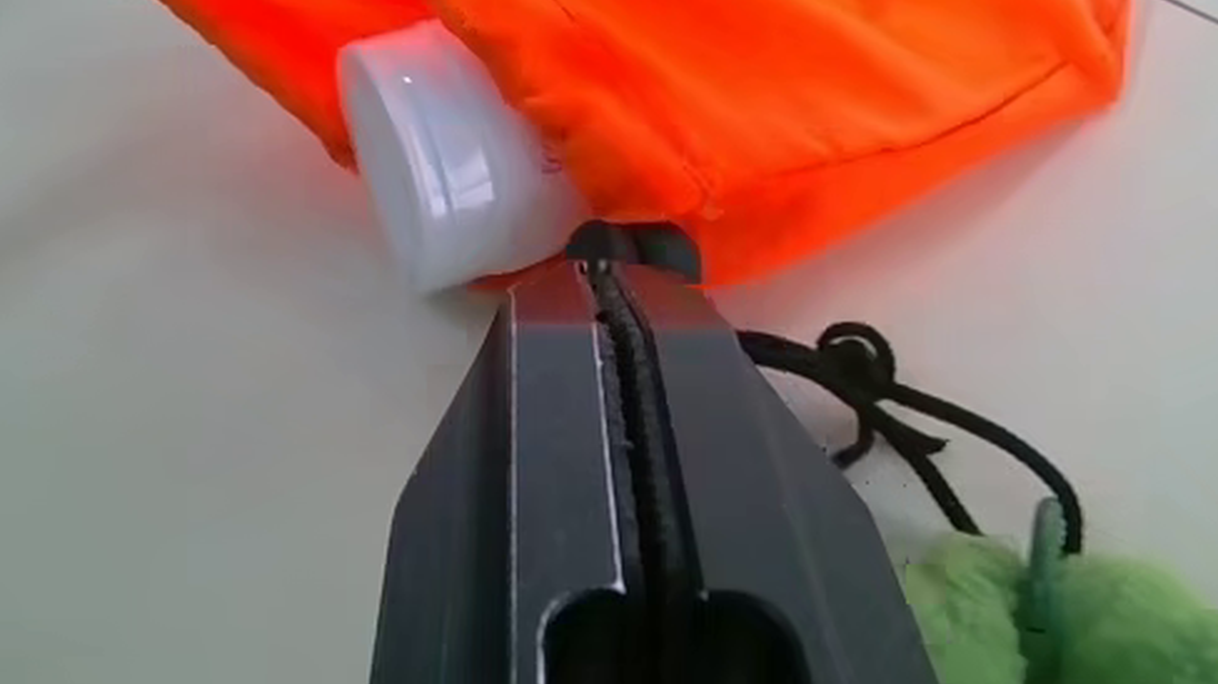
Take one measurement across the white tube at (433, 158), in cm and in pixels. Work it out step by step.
Physical span ≈ 2.5 cm
Opposite edges: (371, 184), (526, 121)
Span in the image = √((526 - 371)² + (184 - 121)²) = 167 px
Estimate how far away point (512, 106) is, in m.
0.134
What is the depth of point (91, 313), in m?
0.162
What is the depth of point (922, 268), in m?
0.162
